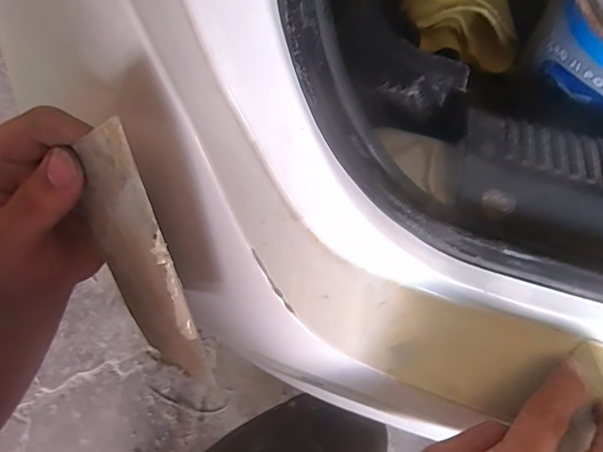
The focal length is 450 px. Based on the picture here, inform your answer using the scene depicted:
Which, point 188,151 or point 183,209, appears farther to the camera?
point 183,209

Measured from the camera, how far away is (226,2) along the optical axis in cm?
21.1

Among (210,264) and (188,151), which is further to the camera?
(210,264)

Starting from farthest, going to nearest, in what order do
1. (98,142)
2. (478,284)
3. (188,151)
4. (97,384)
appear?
1. (97,384)
2. (478,284)
3. (188,151)
4. (98,142)

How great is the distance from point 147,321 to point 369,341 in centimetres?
13.2

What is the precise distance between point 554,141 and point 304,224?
16.8 centimetres

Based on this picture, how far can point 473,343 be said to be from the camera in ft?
0.902

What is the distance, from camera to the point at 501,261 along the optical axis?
0.823 feet

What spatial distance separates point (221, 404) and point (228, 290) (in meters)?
0.614

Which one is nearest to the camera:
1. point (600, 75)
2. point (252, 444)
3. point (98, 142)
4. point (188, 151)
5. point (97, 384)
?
point (98, 142)

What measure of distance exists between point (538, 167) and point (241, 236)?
0.610ft

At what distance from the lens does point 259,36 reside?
224 millimetres

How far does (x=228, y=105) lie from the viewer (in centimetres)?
25.2

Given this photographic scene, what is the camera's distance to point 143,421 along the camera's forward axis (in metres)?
0.806

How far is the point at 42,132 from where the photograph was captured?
0.206 metres

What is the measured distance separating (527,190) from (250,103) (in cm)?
17.3

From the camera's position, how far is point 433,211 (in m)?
0.262

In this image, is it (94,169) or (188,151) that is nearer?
(94,169)

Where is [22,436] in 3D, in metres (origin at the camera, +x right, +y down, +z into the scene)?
(-0.480, 0.362, 0.788)

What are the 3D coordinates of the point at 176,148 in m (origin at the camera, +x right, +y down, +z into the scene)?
(-0.068, -0.042, 0.247)

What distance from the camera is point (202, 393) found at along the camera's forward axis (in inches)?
32.57

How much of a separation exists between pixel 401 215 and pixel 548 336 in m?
0.116

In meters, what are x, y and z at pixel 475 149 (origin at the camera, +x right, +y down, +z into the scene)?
(0.109, -0.048, 0.282)
